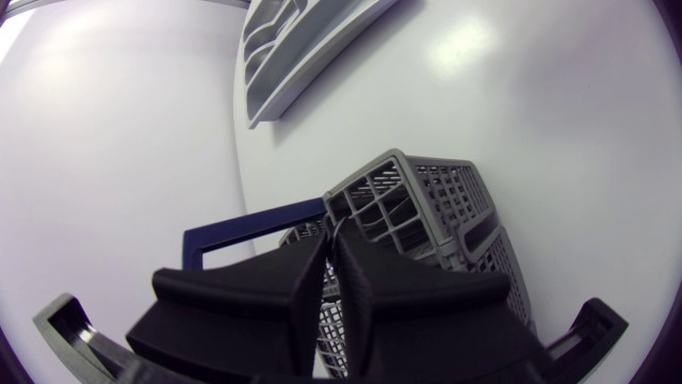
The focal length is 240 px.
Operator: Which lies at the greater depth: the spot at pixel (443, 30) or the spot at pixel (435, 254)?
Robot: spot at pixel (443, 30)
Operator: Depth to the spot at pixel (181, 180), please. I need it in inches. Digits only.
Robot: 21.8
Operator: Between the spot at pixel (139, 227) and the spot at pixel (482, 164), which is nearer the lens?
Robot: spot at pixel (482, 164)
Operator: Depth of the spot at pixel (236, 158) from the viewer in inches? Digits only.
Robot: 26.7
Operator: how far between the spot at pixel (435, 254) and the spot at pixel (482, 164)
I need it in inches. Digits only.
Robot: 5.1
Operator: Quick one: depth of the spot at pixel (306, 262) in inches? Digits only.
Robot: 2.5
